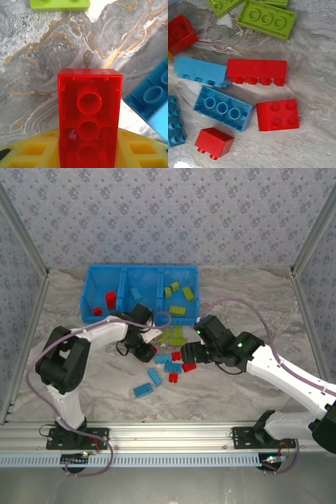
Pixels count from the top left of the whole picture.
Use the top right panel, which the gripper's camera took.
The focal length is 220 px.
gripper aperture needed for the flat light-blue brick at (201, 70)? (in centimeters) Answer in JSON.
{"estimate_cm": 2.6}
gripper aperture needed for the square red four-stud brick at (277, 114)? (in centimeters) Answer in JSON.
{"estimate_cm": 4.4}
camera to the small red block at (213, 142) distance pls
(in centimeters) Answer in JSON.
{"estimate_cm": 23.3}
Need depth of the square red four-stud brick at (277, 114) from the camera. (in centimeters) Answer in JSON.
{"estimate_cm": 23.4}
